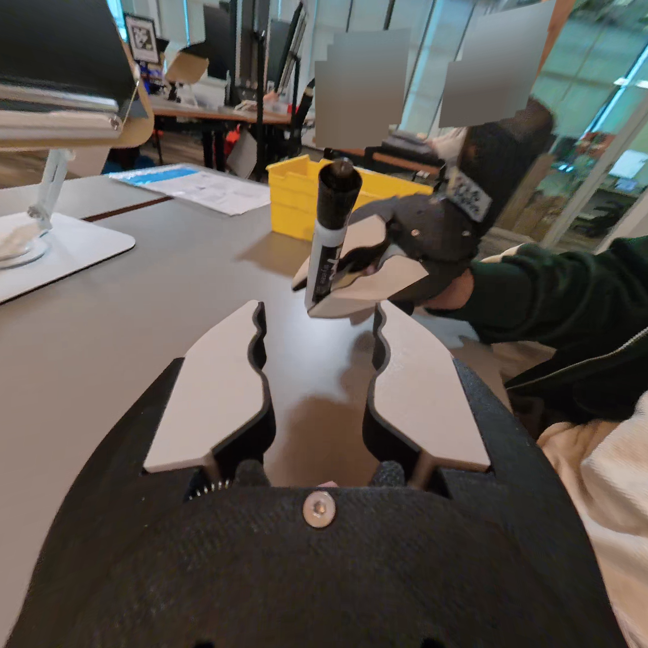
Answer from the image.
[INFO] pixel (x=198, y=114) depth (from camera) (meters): 2.06
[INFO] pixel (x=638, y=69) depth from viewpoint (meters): 3.84
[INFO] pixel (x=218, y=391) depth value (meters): 0.08
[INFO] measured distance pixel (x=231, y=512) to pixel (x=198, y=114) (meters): 2.74
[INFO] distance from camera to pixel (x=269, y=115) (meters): 3.37
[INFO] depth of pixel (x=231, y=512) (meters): 0.05
